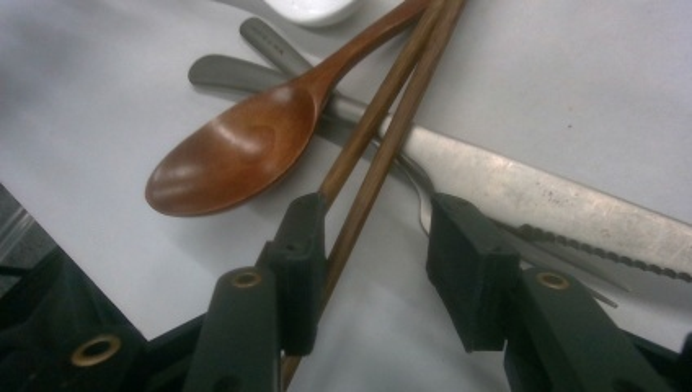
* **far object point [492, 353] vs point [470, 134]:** point [470, 134]
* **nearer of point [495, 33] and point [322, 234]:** point [322, 234]
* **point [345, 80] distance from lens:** 15.6 cm
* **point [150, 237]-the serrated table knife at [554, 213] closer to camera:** the serrated table knife at [554, 213]
